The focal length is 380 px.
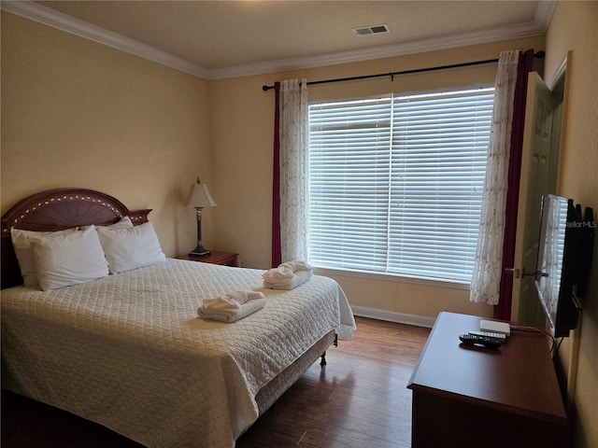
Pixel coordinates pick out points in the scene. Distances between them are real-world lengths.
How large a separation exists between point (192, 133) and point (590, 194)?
395cm

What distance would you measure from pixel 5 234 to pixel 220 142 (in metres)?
2.50

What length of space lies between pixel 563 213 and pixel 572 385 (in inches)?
27.8

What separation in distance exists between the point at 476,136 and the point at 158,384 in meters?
3.20

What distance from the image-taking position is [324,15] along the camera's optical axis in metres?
2.98

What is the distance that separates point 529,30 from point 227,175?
3324 mm

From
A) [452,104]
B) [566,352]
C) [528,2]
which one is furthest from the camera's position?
[452,104]

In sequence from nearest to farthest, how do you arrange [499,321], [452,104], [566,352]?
1. [566,352]
2. [499,321]
3. [452,104]

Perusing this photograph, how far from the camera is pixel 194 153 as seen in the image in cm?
451

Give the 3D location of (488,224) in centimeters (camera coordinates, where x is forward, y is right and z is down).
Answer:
(334, 166, 0)

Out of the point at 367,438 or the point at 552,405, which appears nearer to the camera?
the point at 552,405

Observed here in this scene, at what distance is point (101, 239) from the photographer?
316cm

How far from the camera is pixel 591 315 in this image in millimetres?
1303

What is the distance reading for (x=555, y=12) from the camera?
2.59 m

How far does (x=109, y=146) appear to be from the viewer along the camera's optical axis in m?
3.52

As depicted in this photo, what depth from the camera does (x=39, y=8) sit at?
284cm

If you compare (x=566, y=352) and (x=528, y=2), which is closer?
(x=566, y=352)

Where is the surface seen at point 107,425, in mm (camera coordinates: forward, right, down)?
(2057, -1031, 1086)

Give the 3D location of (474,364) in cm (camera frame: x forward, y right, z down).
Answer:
(165, 76, 61)

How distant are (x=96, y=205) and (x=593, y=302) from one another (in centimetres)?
351

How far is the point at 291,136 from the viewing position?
4.12m

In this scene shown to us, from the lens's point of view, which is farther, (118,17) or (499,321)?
(118,17)

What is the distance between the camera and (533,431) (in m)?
1.39
